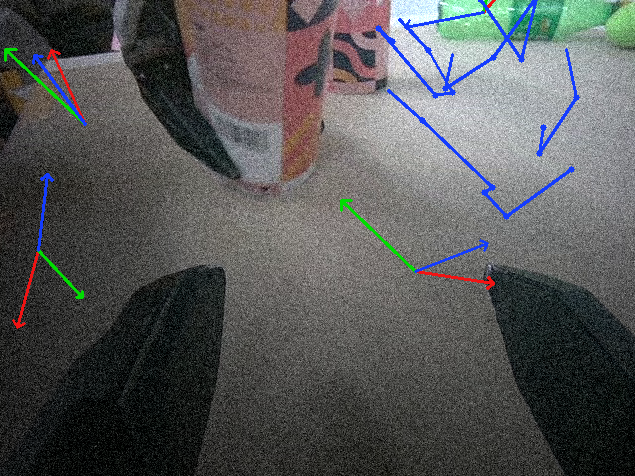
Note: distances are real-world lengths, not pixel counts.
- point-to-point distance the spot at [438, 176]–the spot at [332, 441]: 161 millimetres
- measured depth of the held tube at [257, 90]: 171 millimetres
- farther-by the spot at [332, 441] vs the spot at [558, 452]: 41 millimetres
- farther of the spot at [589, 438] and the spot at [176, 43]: The spot at [176, 43]
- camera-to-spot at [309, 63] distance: 170 millimetres
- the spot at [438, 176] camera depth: 224 millimetres
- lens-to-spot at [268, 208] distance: 210 millimetres
